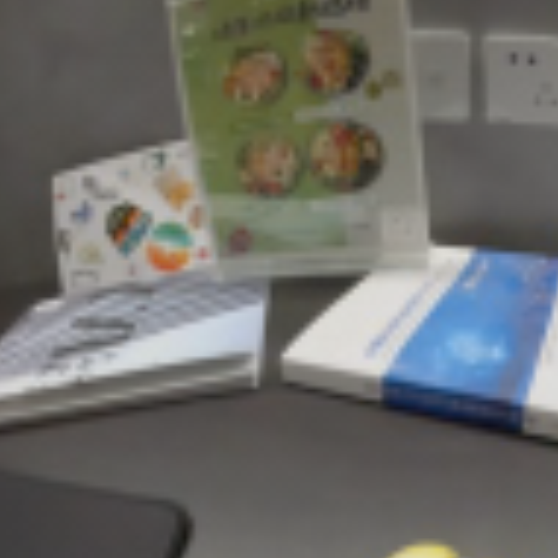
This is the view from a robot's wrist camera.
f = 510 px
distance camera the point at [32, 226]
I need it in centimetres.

68.2

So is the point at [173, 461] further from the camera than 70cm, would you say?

no

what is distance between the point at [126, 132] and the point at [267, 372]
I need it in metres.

0.375

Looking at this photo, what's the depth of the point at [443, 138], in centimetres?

46.3

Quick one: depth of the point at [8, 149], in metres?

0.649

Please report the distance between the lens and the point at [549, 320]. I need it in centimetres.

31.9

